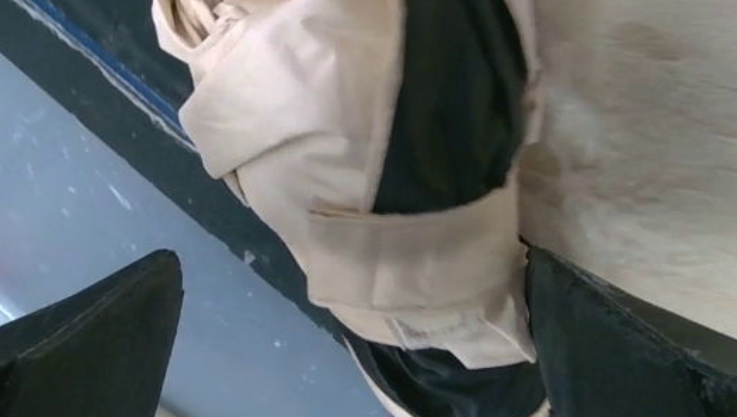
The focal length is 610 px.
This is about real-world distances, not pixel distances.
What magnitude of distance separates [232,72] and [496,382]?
3.89 inches

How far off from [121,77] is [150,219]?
85 mm

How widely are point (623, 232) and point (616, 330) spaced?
0.233 ft

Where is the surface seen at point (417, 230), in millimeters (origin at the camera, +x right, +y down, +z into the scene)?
(9, 4, 114)

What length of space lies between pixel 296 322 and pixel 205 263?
5.1 centimetres

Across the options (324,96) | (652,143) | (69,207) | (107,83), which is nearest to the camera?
(324,96)

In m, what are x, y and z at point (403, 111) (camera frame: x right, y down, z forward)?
(0.006, -0.016, 0.101)

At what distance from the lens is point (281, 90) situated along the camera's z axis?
100 millimetres

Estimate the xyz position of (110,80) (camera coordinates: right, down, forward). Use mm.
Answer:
(-95, -47, 219)

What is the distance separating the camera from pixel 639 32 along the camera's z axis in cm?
12.2

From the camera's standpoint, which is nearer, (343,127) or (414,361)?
(343,127)

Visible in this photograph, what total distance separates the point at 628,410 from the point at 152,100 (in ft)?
0.610

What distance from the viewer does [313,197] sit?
0.112 meters

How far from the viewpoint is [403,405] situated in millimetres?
162

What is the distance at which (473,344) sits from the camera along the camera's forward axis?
0.457 ft

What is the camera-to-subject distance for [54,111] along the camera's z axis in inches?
10.32

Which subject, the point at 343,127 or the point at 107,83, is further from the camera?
the point at 107,83

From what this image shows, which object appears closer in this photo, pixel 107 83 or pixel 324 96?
pixel 324 96

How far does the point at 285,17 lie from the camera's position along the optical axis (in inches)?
3.79

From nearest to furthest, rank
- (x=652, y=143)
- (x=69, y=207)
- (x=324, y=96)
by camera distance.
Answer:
(x=324, y=96) < (x=652, y=143) < (x=69, y=207)

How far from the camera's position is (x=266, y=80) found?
0.328 feet

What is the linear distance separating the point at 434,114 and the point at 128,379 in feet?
0.246

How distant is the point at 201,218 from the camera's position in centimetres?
25.7
